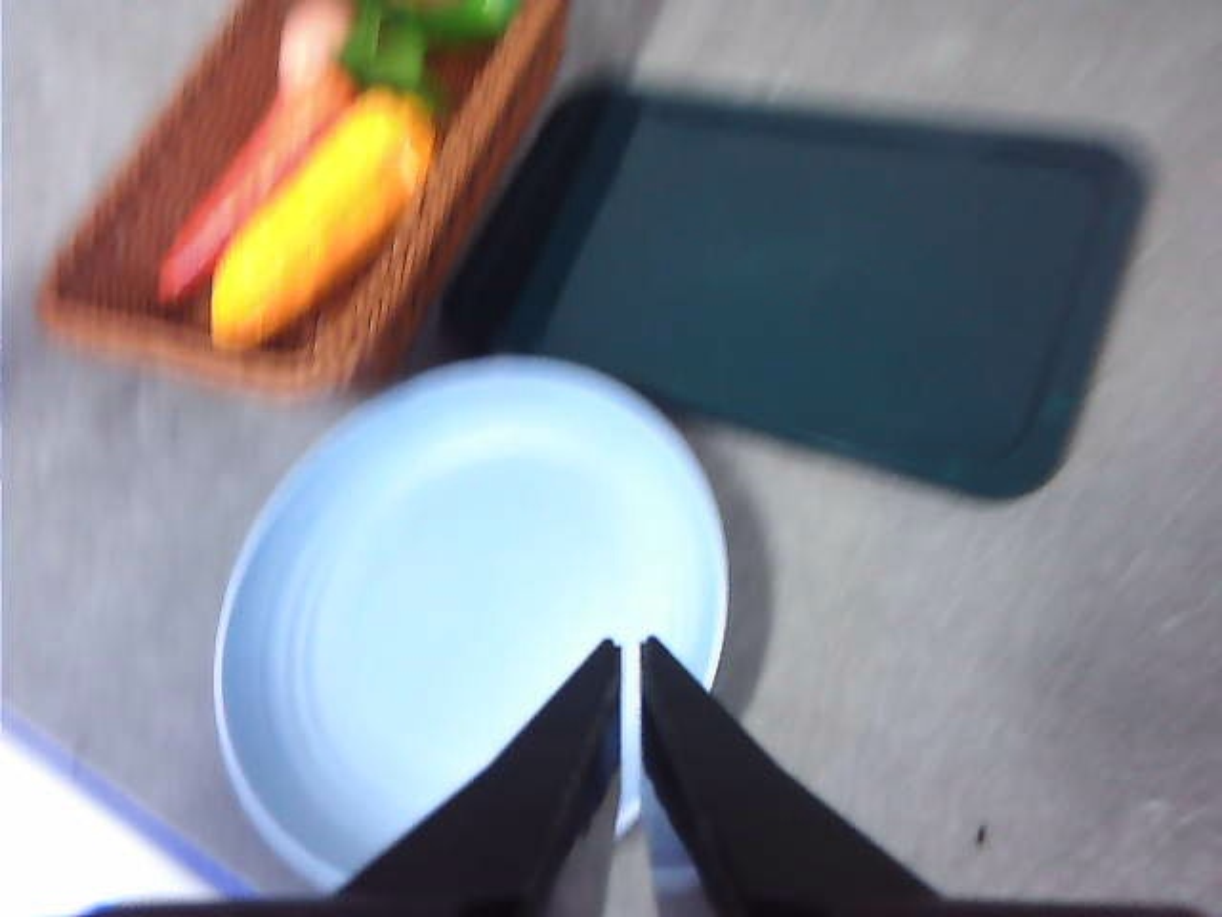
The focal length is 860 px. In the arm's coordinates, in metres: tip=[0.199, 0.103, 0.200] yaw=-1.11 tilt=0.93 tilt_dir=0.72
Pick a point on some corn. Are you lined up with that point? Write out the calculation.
Corn: pixel (325, 214)
Spot straight below the gripper: (810, 816)
Offset right in the image ≈ -0.178 m
Offset up in the image ≈ 0.244 m
Image right, in the arm's axes = (cos(yaw), sin(yaw)) = (cos(-1.11), sin(-1.11)) = (0.445, -0.896)
Image up, in the arm's axes = (-sin(yaw), cos(yaw)) = (0.896, 0.445)
Move = offset right × image right + offset up × image up = -0.178 × (0.445, -0.896) + 0.244 × (0.896, 0.445) = (0.139, 0.268) m
Goal = tip + move = (0.199, 0.103) + (0.139, 0.268) = (0.338, 0.371) m
Distance to move = √(0.139² + 0.268²) = 0.302 m
Lined up (within 0.02 m)? 0.302 ≥ 0.02, so no
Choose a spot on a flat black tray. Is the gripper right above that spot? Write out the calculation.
Flat black tray: pixel (841, 287)
Spot straight below the gripper: (810, 816)
Offset right in the image ≈ 0.033 m
Offset up in the image ≈ 0.192 m
Image right, in the arm's axes = (cos(yaw), sin(yaw)) = (cos(-1.11), sin(-1.11)) = (0.445, -0.896)
Image up, in the arm's axes = (-sin(yaw), cos(yaw)) = (0.896, 0.445)
Move = offset right × image right + offset up × image up = 0.033 × (0.445, -0.896) + 0.192 × (0.896, 0.445) = (0.187, 0.056) m
Goal = tip + move = (0.199, 0.103) + (0.187, 0.056) = (0.386, 0.159) m
Distance to move = √(0.187² + 0.056²) = 0.195 m
Lined up (within 0.02 m)? 0.195 ≥ 0.02, so no
